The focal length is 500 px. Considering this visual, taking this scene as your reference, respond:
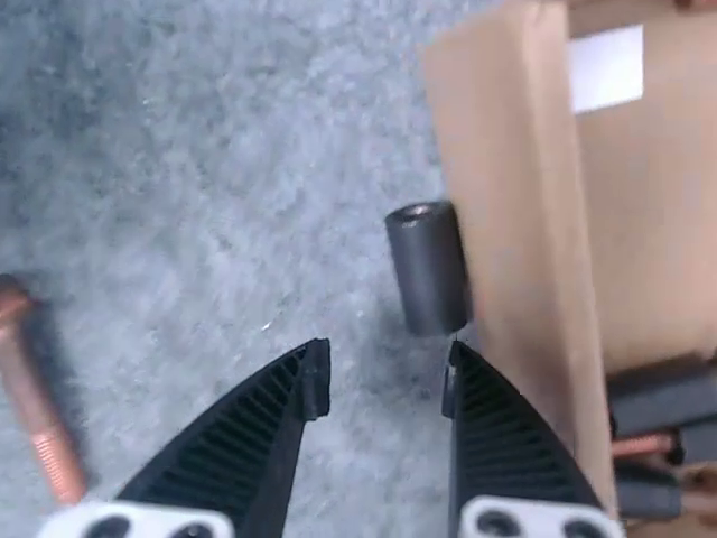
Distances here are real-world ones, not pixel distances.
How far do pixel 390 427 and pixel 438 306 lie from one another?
53mm

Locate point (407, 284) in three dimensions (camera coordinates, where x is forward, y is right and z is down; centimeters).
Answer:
(13.7, 1.0, 0.4)

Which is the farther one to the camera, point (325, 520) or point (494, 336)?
point (325, 520)

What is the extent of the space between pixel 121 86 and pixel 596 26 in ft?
0.40

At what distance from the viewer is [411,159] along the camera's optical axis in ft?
0.46

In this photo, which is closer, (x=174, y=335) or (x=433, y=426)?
(x=174, y=335)

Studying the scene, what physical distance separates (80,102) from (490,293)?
0.11m

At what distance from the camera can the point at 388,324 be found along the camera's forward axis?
0.15 m

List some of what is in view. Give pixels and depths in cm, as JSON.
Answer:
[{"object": "black sleeve", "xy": [428, 269], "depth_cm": 13.5}, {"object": "bolt", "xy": [35, 419], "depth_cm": 14.6}, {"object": "cardboard box", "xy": [515, 201], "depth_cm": 9.0}]

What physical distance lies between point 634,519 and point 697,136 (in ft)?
0.41

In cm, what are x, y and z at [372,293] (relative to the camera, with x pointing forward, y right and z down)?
(15.1, 0.1, 0.7)

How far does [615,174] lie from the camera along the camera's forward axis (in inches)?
5.72

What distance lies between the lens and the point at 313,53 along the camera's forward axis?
0.13 meters

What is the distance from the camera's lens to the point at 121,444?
159 millimetres

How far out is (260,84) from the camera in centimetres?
12.9

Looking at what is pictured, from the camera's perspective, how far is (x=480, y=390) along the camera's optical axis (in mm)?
105

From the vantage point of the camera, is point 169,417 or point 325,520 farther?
point 325,520

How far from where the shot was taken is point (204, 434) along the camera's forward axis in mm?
93
